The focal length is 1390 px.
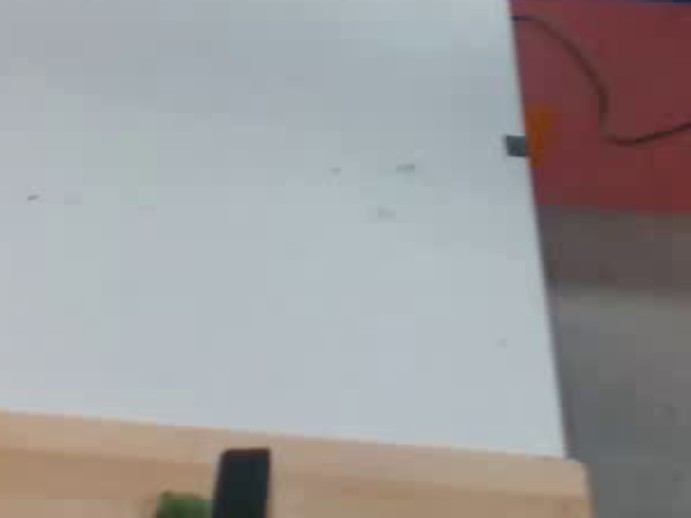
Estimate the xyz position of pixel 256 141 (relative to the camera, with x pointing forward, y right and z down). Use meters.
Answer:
(0.790, -0.050, -0.067)

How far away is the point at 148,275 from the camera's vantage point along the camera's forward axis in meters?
0.72

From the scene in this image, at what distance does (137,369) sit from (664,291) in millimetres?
1339

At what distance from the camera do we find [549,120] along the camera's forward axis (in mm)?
1817

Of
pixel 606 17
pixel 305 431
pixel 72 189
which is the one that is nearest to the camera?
pixel 305 431

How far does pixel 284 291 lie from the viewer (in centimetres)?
72.5

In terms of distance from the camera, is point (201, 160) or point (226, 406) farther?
point (201, 160)

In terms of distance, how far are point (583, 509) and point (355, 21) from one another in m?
0.36

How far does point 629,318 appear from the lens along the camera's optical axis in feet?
6.13

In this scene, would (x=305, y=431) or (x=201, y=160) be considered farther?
(x=201, y=160)

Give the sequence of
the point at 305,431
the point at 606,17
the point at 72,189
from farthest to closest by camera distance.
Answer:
1. the point at 606,17
2. the point at 72,189
3. the point at 305,431

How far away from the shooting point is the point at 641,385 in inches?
71.00

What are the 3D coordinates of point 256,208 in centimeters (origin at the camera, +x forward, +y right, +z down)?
(75.9, -4.8, -2.8)

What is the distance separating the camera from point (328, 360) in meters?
0.70

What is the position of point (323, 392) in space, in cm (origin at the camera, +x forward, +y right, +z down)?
(68.9, -1.1, 6.6)

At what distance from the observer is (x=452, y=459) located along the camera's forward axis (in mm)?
658

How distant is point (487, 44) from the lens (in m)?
0.87

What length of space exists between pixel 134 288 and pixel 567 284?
1253 mm

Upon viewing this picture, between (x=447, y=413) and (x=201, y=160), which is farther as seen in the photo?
(x=201, y=160)

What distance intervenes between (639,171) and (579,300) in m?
0.20

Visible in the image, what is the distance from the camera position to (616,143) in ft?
6.05

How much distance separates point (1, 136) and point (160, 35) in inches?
4.86

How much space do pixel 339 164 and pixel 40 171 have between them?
166 mm
